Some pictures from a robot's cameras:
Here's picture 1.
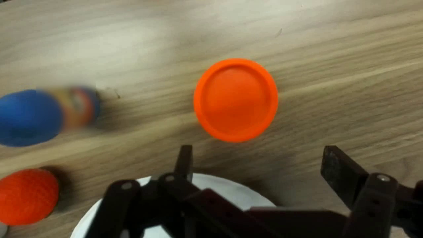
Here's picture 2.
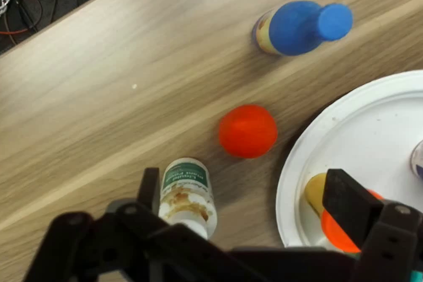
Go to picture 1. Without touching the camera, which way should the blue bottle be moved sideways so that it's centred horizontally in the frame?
Right

